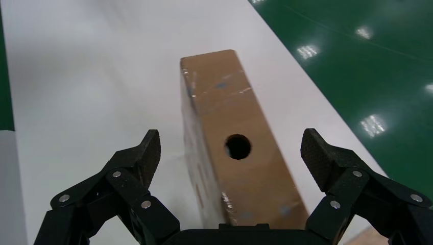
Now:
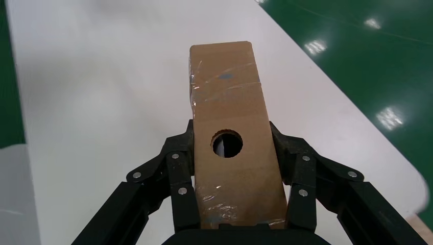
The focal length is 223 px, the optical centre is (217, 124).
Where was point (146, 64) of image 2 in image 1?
[140, 62]
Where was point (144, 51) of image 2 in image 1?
[138, 49]
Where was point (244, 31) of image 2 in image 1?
[237, 35]
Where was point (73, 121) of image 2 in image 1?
[63, 115]
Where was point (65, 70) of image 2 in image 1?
[57, 64]
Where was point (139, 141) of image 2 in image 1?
[129, 138]
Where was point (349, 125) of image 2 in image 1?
[332, 132]
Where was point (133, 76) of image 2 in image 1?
[126, 74]
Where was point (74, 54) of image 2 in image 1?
[67, 48]
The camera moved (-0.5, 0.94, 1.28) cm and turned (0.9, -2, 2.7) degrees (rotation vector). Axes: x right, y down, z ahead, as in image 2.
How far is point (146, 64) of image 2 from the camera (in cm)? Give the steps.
Match in image 1: (140, 62)
Lens distortion: small
Without the rotation = (140, 62) rotated by (-0.9, 2, -2.7) degrees = (146, 70)
Disparity in y = 70 - 64 = 6 px, too small to triangulate
Depth by eye: about 46.5 cm
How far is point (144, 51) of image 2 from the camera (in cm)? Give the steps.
Match in image 1: (138, 49)
Lens distortion: small
Without the rotation = (138, 49) rotated by (-0.9, 2, -2.7) degrees = (144, 57)
Disparity in y = 57 - 51 = 6 px, too small to triangulate
Depth by eye: about 48.0 cm
